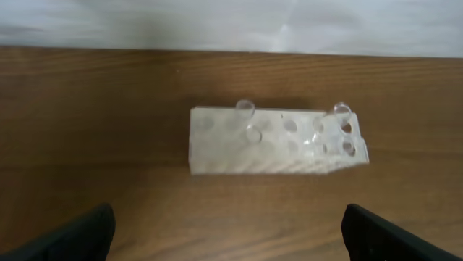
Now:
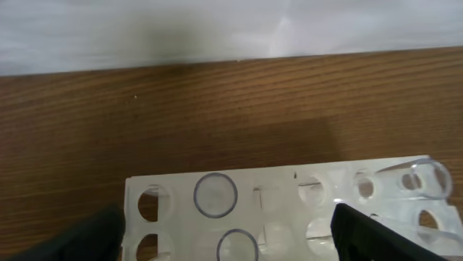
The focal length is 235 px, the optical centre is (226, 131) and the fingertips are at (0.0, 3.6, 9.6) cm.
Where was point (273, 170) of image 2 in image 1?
[271, 112]
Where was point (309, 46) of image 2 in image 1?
[300, 47]
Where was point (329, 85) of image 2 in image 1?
[312, 76]
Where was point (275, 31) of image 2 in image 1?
[277, 34]
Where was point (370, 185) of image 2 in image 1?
[322, 126]
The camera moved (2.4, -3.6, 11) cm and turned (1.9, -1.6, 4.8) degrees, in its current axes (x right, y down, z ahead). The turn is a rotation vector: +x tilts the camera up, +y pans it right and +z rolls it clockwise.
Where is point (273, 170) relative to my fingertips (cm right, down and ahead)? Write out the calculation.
In image 1: (271, 112)
Lens distortion: small
Without the rotation = (271, 112) rotated by (-1.9, 1.6, -4.8) degrees = (276, 116)
Disparity in y = 116 - 170 = -54 px
Pixels from centre = 116 - 131 = -15 px
Depth = (focal length × move down - pixels from centre × move ahead) / disparity = (235 × (-3.6) - (-15) × 11) / (-54) = (-846 - (-165)) / (-54) = -681 / (-54) = 12.6 cm
Right of the camera = (x - centre x) × depth / focal length = (273 - 226) × 12.6 / 235 = 2.5 cm
Down from the camera = (y - centre y) × depth / focal length = (170 - 131) × 12.6 / 235 = 2.1 cm
From the fingertips = (right, down, depth) - fingertips = (2.5, 2.1, 12.6) - (0.0, 3.6, 9.6) = (2.5, -1.5, 3.0) cm
If I closed now, would that point be between the fingertips? no
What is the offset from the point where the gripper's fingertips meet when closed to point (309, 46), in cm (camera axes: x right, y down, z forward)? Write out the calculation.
In image 1: (300, 47)
Lens distortion: small, but the point shifts too little to triangulate reliably
Depth by eye ≈ 26.2 cm
Right of the camera = (x - centre x) × depth / focal length = (309 - 226) × 26.2 / 235 = 9.3 cm
Down from the camera = (y - centre y) × depth / focal length = (46 - 131) × 26.2 / 235 = -9.5 cm
From the fingertips = (right, down, depth) - fingertips = (9.3, -9.5, 26.2) - (0.0, 3.6, 9.6) = (9.3, -13.1, 16.6) cm
If I closed now, would that point be between the fingertips? no
